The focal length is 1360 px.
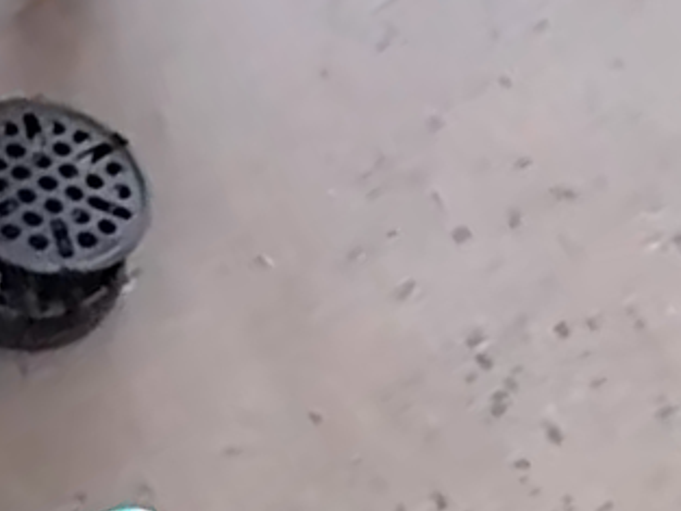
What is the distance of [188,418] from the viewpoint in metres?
0.822

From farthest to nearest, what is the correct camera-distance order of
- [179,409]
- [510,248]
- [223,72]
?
[223,72]
[510,248]
[179,409]

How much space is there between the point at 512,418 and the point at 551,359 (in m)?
0.050

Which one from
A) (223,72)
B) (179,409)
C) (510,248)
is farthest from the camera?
(223,72)

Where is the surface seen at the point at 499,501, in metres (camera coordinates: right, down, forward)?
(0.094, 0.146, 0.812)

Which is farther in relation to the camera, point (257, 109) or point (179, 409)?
point (257, 109)

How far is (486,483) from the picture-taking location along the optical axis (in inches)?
32.15

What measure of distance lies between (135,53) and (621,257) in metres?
0.382

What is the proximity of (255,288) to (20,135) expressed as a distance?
17.8cm

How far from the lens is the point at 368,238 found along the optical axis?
2.946 feet

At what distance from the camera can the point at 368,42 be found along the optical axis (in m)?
1.005

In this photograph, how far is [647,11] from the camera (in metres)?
1.041

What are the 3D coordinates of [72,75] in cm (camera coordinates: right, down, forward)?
(-20.0, -13.5, 100.3)

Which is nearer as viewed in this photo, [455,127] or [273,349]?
[273,349]

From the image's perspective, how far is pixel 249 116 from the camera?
0.994 m

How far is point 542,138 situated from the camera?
974 mm

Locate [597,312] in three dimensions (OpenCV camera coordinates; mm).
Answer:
(164, 36, 888)

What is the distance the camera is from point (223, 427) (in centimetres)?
82.2

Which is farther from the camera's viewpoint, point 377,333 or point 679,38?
point 679,38

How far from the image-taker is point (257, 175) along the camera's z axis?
0.972 metres

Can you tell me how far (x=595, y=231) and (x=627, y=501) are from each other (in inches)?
7.73

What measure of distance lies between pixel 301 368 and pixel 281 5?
30.9 cm

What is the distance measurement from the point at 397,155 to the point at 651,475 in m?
0.272
